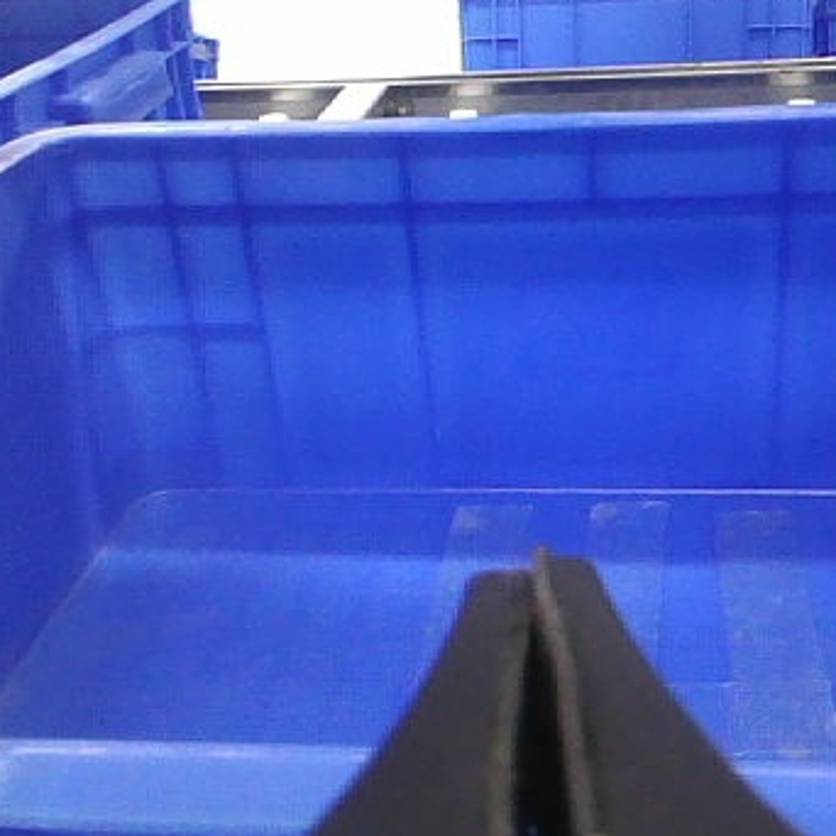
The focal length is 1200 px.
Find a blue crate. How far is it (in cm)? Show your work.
Location: (695, 11)
Endpoints: (462, 22), (811, 4)
Size in pixels = √((811 - 462)² + (22 - 4)²) = 349 px
Physical size ≈ 41.8 cm
Depth = focal length · physical size / size in pixels = 1200 · 41.8 / 349 = 143.7 cm
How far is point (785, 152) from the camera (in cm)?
42.9
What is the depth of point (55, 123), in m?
0.581
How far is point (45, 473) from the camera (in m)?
0.447
